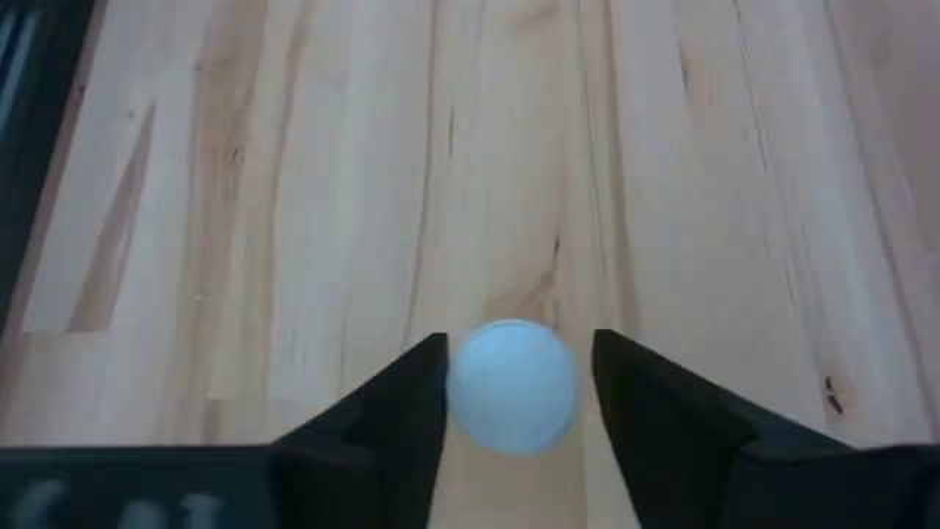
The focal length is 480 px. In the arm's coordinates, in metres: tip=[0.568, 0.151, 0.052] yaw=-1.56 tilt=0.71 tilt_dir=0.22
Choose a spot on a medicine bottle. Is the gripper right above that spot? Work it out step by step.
Medicine bottle: pixel (511, 385)
Going straight down, the gripper lands at: (518, 352)
Error right in the image: about 0.000 m
Error up in the image: about -0.009 m
Image right, in the arm's axes = (cos(yaw), sin(yaw)) = (cos(-1.56), sin(-1.56)) = (0.011, -1.000)
Image up, in the arm's axes = (-sin(yaw), cos(yaw)) = (1.000, 0.011)
Move = error right * image right + error up * image up = 0.000 * (0.011, -1.000) + (-0.009) * (1.000, 0.011) = (-0.009, 0.000) m
Target = tip + move = (0.568, 0.151) + (-0.009, 0.000) = (0.559, 0.151) m
Distance to move = sqrt((-0.009)^2 + 0.000^2) = 0.009 m
Lined up (within 0.02 m)? 0.009 < 0.02, so yes
